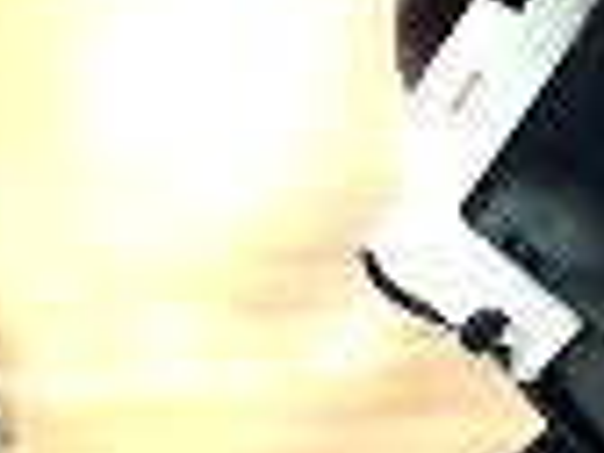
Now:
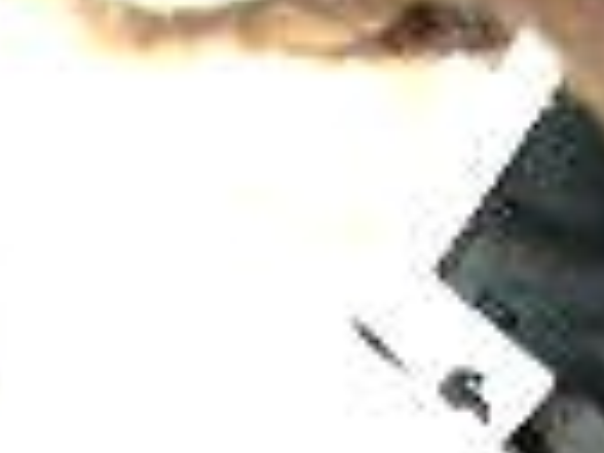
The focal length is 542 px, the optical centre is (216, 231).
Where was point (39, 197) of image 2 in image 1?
[188, 194]
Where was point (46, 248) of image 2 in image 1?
[186, 250]
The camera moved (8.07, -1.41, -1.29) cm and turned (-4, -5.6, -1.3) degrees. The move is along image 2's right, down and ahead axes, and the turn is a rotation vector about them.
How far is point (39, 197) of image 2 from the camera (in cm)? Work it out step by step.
Match in image 1: (188, 194)
Lens distortion: small
Corrected for the turn = (188, 194) rotated by (4, 5.6, 1.3) degrees = (242, 156)
Shift in x = 242 - 39 = 203 px
Pixels from centre = 242 - 216 = 26 px
Depth = (focal length · move right - pixels from centre · move ahead) / shift = (542 · 8.07 - 26 · (-1.29)) / 203 = (4373.94 - (-33.54)) / 203 = 4407.48 / 203 = 21.7 cm
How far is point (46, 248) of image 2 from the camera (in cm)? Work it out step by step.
Match in image 1: (186, 250)
Lens distortion: small
Corrected for the turn = (186, 250) rotated by (4, 5.6, 1.3) degrees = (239, 212)
Shift in x = 239 - 46 = 193 px
Pixels from centre = 239 - 216 = 23 px
Depth = (focal length · move right - pixels from centre · move ahead) / shift = (542 · 8.07 - 23 · (-1.29)) / 193 = (4373.94 - (-29.67)) / 193 = 4403.61 / 193 = 22.8 cm
